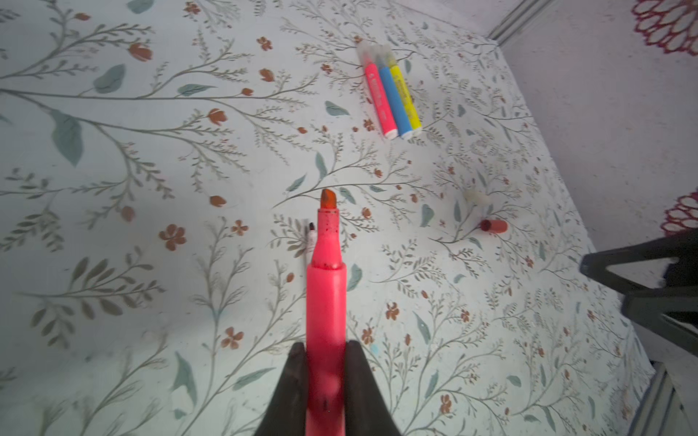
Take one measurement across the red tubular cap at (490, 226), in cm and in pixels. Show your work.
True span ≈ 4.3 cm
Opposite edges: (478, 226), (508, 227)
Apparent span = √((508 - 478)² + (227 - 226)²) = 30 px
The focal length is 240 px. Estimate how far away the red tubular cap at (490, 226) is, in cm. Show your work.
Distance from the camera = focal length · true span / apparent span = 240 · 4.3 / 30 = 34.4 cm
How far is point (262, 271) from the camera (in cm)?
19.5
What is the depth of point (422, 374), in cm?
23.2
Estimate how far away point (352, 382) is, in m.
0.071
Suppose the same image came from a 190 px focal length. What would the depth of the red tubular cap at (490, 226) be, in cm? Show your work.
Distance from the camera = focal length · true span / apparent span = 190 · 4.3 / 30 = 27.2 cm
